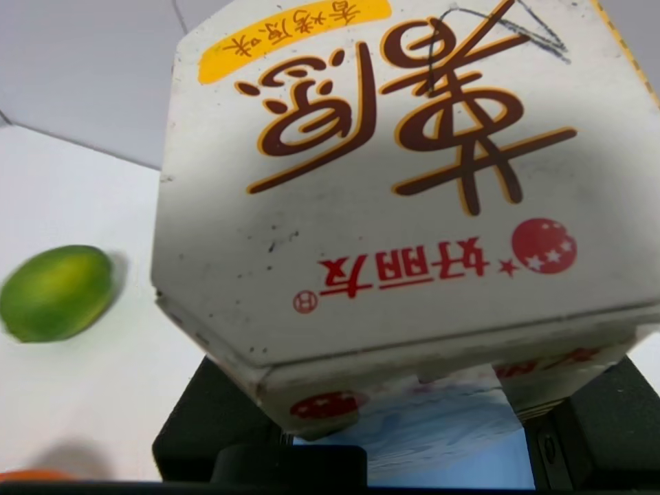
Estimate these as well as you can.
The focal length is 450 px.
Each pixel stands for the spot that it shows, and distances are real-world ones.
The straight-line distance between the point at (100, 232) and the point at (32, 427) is 7.7 in.
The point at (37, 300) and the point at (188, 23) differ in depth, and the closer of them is the point at (188, 23).
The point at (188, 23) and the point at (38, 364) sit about 11.5 in from each other.
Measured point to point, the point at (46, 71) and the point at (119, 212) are 5.9 in apart.
